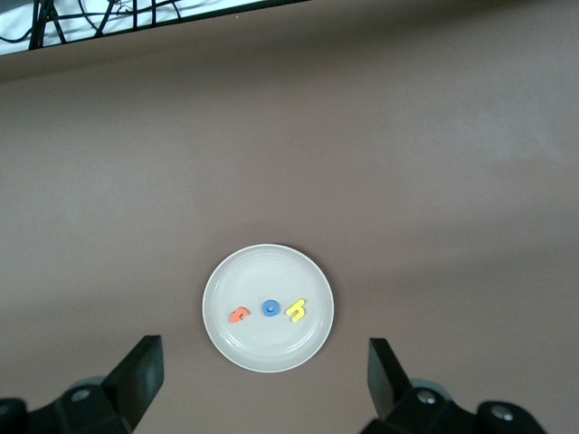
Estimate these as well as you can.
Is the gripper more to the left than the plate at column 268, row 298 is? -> no
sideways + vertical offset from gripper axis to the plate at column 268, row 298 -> left 2.2 cm; down 10.9 cm
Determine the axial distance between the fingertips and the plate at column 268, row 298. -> 37.2 cm
